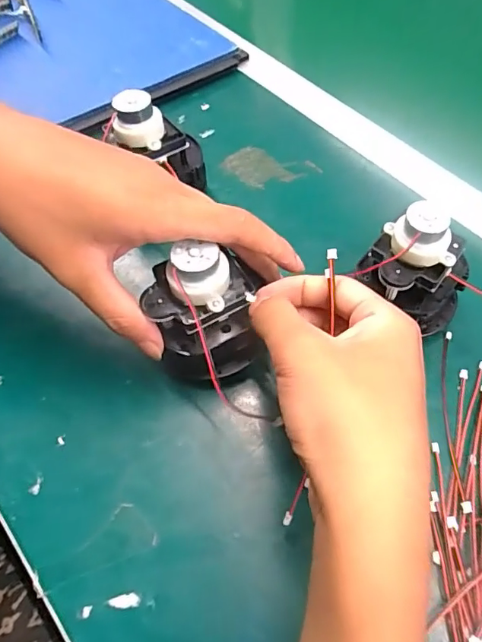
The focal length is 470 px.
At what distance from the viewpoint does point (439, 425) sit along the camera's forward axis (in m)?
0.272

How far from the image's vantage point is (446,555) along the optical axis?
0.238 m

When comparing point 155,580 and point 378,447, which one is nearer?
point 378,447

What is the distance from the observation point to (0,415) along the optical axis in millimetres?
299

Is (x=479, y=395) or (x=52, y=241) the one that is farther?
(x=479, y=395)

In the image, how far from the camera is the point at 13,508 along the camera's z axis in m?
0.272

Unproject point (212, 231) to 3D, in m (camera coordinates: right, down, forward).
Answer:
(-0.013, -0.045, 0.235)

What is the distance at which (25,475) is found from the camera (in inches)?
11.03

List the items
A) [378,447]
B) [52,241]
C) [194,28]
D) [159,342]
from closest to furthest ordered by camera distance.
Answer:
[378,447] → [52,241] → [159,342] → [194,28]

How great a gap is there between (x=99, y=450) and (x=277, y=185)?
23.2 cm

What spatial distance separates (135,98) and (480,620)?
34.3 cm

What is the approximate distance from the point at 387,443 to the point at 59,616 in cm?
17.9

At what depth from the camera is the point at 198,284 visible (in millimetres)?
242

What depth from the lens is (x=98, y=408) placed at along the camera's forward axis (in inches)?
11.73

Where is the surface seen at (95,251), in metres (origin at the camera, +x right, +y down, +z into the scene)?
(-0.068, -0.035, 0.235)

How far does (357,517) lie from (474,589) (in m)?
0.120

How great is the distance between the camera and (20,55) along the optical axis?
0.475 m

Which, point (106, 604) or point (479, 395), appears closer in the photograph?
point (106, 604)

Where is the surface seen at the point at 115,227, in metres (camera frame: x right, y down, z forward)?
(-0.056, -0.044, 0.226)

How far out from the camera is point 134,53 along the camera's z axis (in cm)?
47.0

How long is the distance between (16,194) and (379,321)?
171 millimetres

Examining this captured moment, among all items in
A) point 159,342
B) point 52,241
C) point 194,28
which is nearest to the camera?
point 52,241

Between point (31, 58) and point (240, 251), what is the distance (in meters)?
0.365
